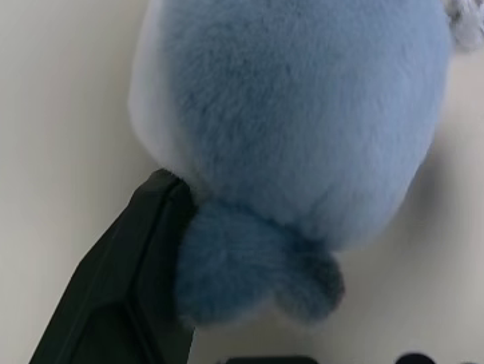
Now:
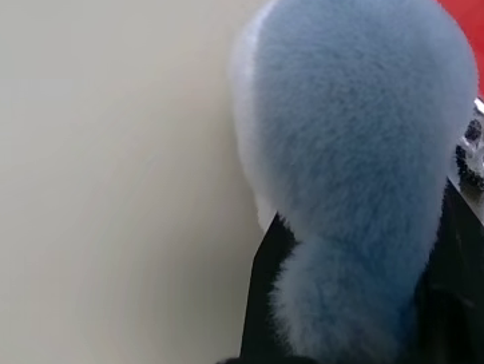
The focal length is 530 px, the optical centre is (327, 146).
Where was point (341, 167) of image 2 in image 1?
moved
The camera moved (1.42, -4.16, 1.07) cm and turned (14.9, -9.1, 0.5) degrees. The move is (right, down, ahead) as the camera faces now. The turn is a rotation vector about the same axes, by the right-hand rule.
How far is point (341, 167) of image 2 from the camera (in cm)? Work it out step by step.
Match in image 1: it moved, so can't triangulate
Estimated depth ≈ 7.7 cm
